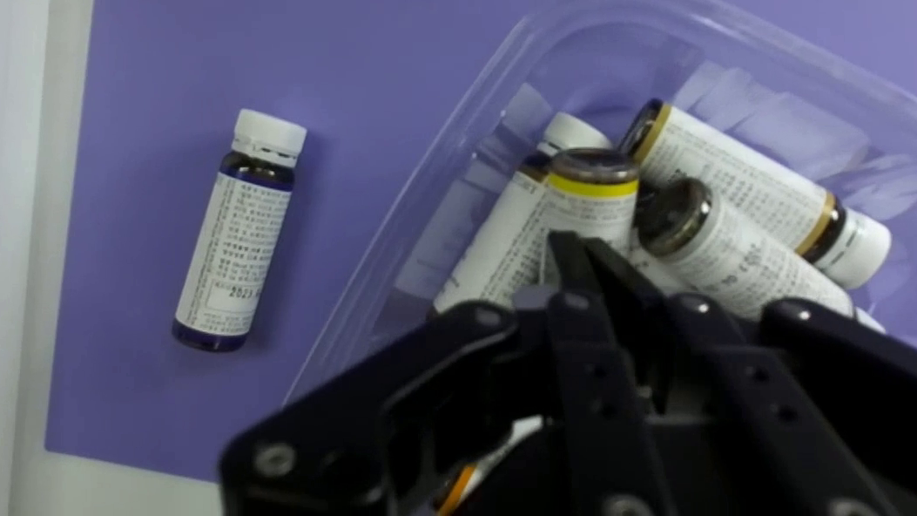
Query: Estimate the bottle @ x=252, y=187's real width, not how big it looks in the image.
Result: roughly 2.3cm
